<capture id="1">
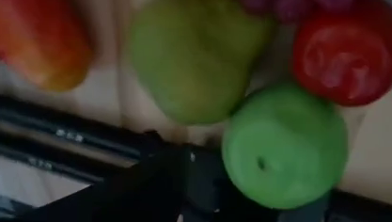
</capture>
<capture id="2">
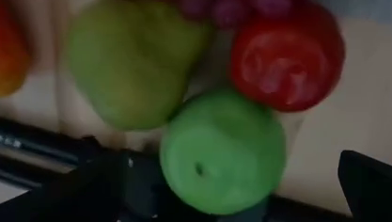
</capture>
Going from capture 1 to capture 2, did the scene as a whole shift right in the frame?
no
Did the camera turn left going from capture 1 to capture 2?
no
